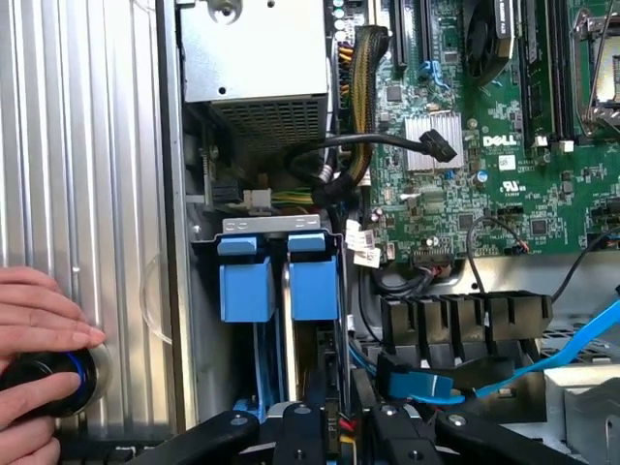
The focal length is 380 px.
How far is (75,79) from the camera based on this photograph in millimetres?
343

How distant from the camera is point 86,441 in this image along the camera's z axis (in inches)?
12.94

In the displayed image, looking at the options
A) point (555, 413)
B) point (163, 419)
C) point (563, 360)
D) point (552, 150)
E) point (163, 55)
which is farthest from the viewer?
point (163, 419)

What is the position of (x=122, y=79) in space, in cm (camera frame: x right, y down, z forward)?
(-16.9, -14.2, 34.1)

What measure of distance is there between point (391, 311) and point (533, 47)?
0.760ft

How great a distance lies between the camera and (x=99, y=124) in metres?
0.342

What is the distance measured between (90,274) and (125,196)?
3.05 inches

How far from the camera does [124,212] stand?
341mm

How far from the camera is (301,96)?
165mm

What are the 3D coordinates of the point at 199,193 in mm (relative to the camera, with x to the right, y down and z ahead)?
(-53, -21, 183)

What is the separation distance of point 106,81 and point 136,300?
20.0 cm

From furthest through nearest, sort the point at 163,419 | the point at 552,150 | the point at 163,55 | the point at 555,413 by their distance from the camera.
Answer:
the point at 163,419, the point at 552,150, the point at 555,413, the point at 163,55

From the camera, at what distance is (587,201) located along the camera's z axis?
12.00 inches

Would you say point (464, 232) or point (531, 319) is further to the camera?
point (464, 232)

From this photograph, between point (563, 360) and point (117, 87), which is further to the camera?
point (117, 87)

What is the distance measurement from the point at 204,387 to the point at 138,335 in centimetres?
18.5

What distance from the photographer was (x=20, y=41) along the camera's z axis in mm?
344

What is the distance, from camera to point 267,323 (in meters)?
0.192

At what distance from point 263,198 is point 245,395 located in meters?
0.118

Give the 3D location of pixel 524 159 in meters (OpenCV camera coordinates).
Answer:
(0.174, -0.063, 0.306)

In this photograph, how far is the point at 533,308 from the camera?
23.1 cm

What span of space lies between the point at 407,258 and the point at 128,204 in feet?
0.814
